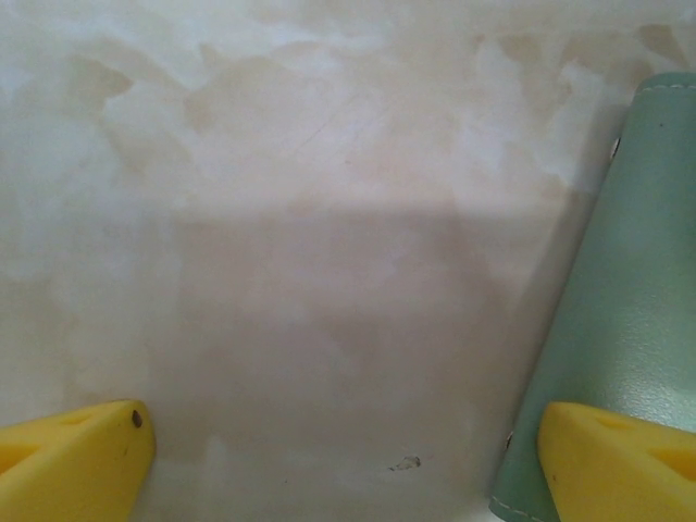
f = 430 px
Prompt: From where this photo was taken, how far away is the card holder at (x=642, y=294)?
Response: 0.089 metres

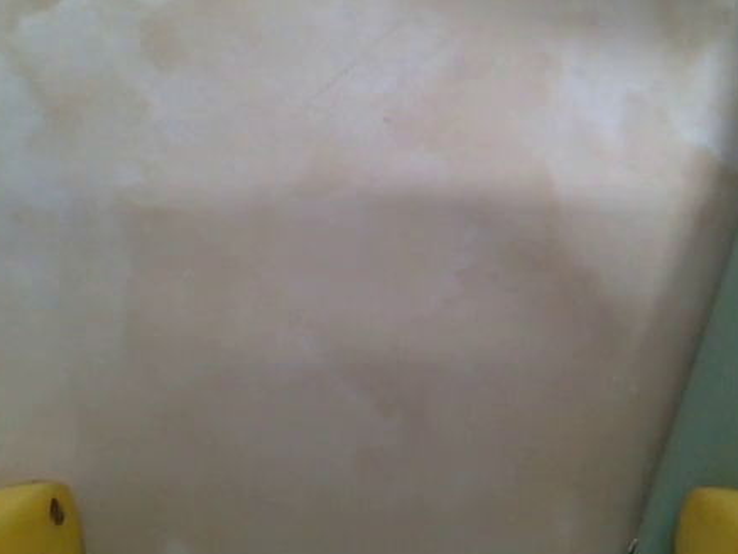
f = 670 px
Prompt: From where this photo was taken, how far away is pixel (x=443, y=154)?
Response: 0.100 metres

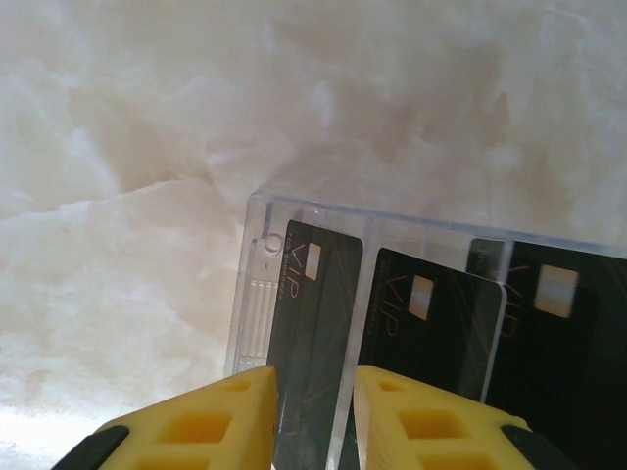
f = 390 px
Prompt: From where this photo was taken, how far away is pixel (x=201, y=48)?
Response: 0.137 metres

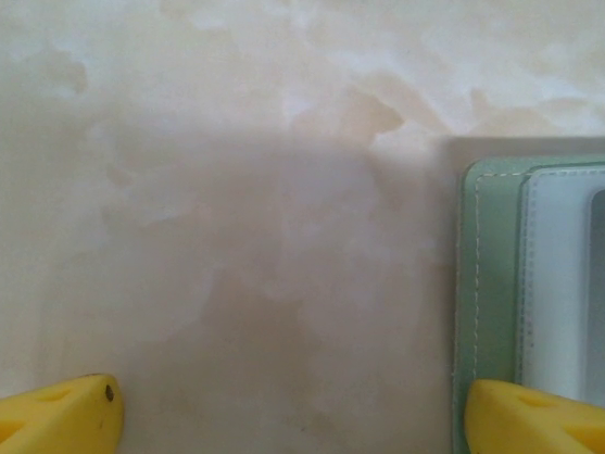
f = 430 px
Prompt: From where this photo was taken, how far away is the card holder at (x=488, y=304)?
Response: 0.094 metres

